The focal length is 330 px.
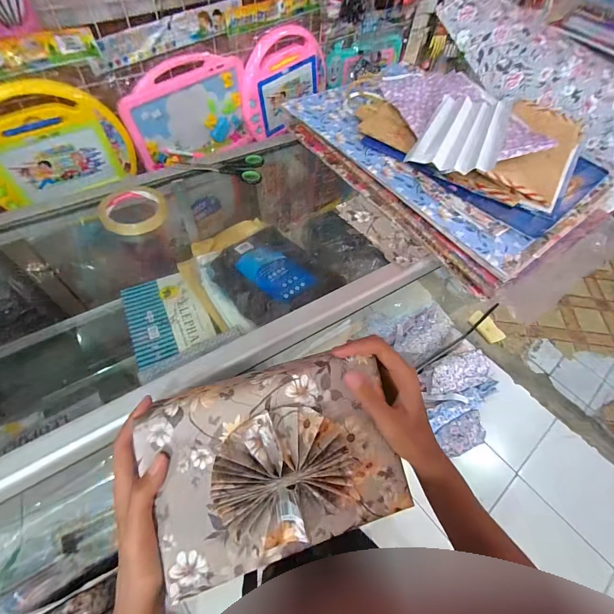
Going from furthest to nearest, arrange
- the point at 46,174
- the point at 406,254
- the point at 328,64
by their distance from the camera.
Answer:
the point at 328,64, the point at 46,174, the point at 406,254

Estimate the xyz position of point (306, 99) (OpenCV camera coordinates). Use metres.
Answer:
(0.000, -0.408, 0.640)

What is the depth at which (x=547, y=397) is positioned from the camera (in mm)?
1532

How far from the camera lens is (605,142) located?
22.99 inches

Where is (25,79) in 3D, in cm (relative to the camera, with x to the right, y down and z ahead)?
(-47.9, -38.6, 55.4)

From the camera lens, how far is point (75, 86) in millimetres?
595

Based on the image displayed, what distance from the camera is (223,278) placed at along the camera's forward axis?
61.2cm

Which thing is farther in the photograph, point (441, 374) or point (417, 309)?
point (417, 309)

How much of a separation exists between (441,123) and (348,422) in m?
0.53

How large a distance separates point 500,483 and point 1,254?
1.78m

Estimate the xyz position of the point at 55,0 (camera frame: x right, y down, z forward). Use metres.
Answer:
(-0.400, -0.486, 0.517)

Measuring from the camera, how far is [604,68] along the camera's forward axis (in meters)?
0.56

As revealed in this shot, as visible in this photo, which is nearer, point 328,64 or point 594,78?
point 594,78

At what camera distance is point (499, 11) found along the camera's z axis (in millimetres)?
609

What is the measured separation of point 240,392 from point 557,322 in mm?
1946

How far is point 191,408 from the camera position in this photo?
0.26 meters

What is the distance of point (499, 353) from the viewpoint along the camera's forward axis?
5.319ft

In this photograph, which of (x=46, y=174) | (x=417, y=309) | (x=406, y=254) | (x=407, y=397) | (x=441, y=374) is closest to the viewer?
(x=407, y=397)

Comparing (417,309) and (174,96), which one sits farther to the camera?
(417,309)

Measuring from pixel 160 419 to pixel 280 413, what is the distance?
9.4cm

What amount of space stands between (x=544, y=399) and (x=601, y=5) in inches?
58.24

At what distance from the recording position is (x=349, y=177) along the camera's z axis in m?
0.57

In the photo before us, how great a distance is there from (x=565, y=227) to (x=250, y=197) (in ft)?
2.71
